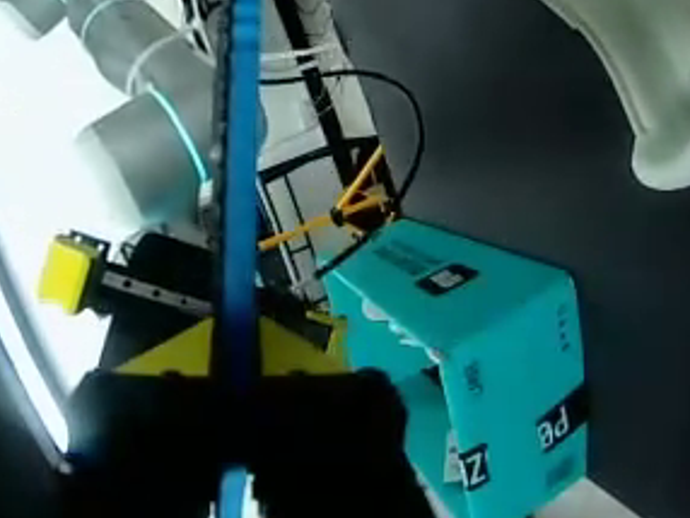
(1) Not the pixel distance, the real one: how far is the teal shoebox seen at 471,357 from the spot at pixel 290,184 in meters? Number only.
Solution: 2.93
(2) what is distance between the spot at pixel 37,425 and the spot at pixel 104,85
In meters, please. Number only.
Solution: 2.28
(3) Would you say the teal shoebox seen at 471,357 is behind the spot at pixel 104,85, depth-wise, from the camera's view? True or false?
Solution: False.
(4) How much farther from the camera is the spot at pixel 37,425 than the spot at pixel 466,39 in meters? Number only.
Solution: 2.30
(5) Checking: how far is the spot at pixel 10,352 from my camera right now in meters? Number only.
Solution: 2.61
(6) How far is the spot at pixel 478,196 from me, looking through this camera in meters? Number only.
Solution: 0.57
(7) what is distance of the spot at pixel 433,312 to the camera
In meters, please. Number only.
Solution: 0.49
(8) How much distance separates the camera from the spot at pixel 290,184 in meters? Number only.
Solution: 3.27
